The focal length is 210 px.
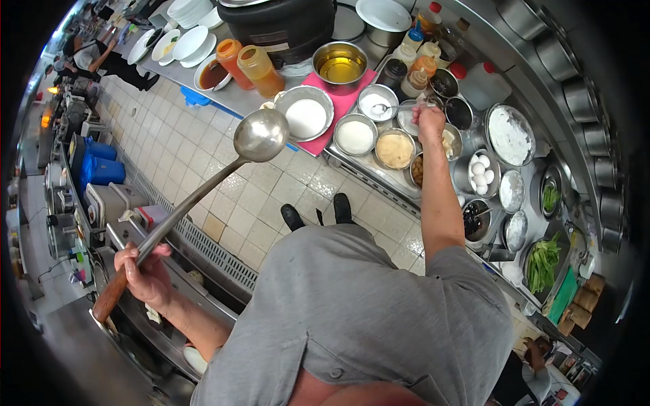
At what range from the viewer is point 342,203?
5.015ft

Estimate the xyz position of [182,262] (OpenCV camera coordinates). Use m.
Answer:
(-1.465, 0.610, 1.673)

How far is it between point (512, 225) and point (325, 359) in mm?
948

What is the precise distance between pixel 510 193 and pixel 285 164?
4.784 ft

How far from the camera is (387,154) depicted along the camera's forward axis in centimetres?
60.5

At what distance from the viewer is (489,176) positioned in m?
0.549

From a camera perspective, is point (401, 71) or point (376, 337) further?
point (401, 71)

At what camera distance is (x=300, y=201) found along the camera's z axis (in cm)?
160.7

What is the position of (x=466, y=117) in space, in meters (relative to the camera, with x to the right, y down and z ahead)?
(0.474, -0.287, 0.549)

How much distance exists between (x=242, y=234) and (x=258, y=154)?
1.455 metres

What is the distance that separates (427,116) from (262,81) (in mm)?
474

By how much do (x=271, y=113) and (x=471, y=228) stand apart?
0.750m

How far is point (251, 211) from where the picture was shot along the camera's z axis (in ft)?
5.379

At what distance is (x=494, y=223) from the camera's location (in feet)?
2.161

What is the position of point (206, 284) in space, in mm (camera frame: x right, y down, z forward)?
(-1200, 822, 1710)

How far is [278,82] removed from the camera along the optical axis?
556mm

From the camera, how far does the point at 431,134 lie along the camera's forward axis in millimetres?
436

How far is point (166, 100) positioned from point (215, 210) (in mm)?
1721

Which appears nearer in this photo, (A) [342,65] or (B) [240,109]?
(A) [342,65]

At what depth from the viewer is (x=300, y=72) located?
0.611 meters

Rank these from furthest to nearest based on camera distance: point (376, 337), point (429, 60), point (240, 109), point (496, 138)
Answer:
point (240, 109) → point (496, 138) → point (429, 60) → point (376, 337)

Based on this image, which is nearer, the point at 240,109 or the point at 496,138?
the point at 496,138

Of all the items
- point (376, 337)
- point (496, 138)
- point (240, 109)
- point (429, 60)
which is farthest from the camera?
point (240, 109)
